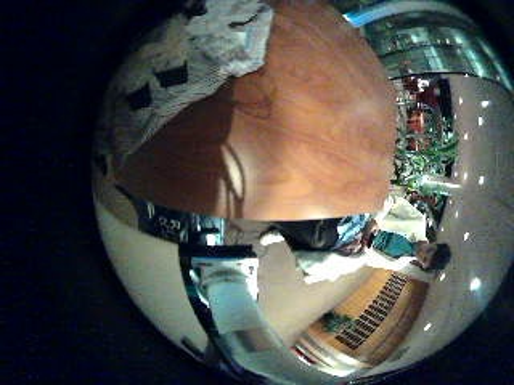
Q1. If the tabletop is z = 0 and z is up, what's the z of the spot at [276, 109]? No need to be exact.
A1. ~0.00 m

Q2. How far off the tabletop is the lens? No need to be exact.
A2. ~0.15 m

